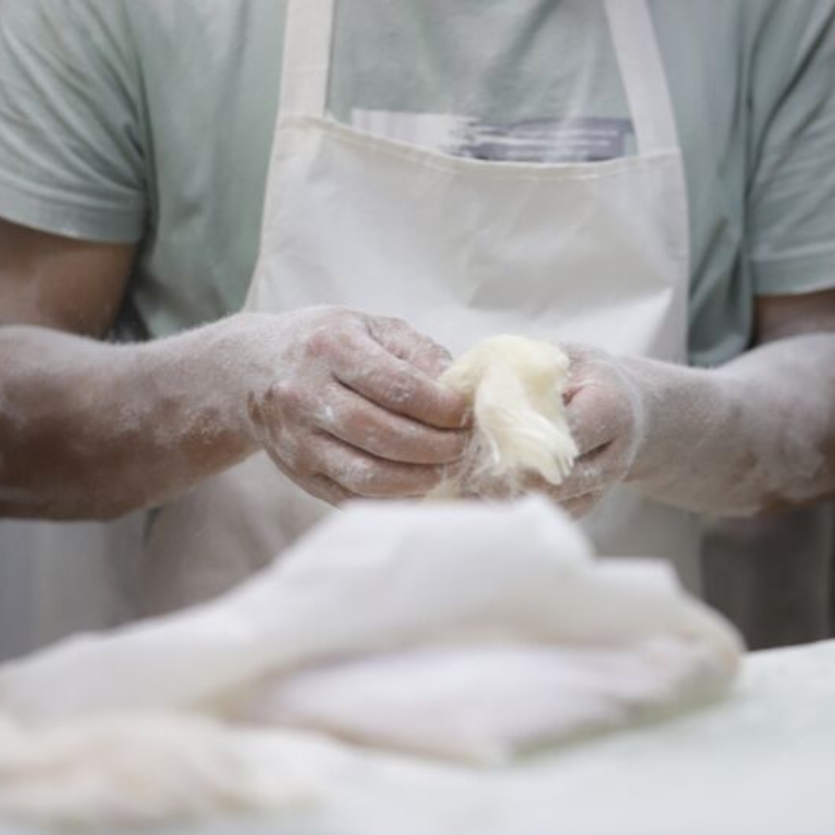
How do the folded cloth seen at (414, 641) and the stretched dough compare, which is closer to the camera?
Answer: folded cloth
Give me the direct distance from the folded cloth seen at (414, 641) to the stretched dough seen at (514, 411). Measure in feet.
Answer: 1.5
